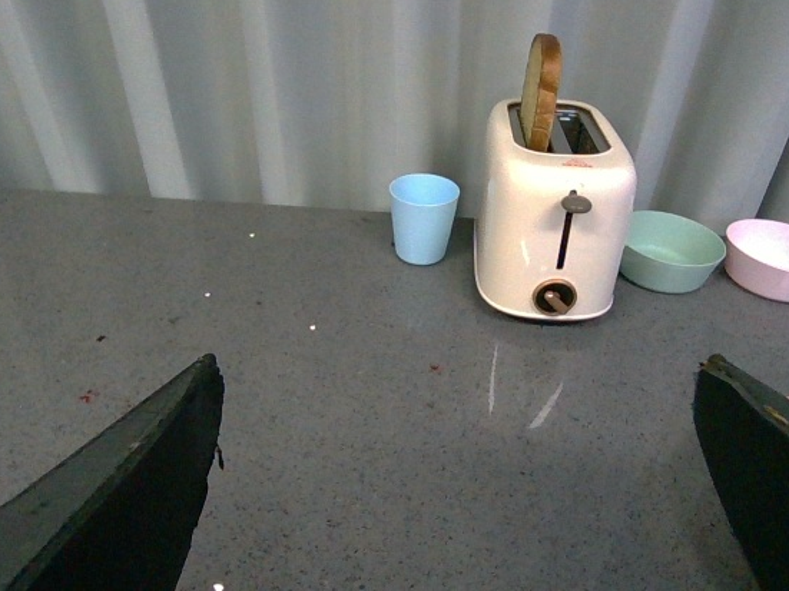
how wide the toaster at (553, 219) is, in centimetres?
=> approx. 13.2 cm
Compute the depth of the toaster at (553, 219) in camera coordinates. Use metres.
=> approx. 0.495 m
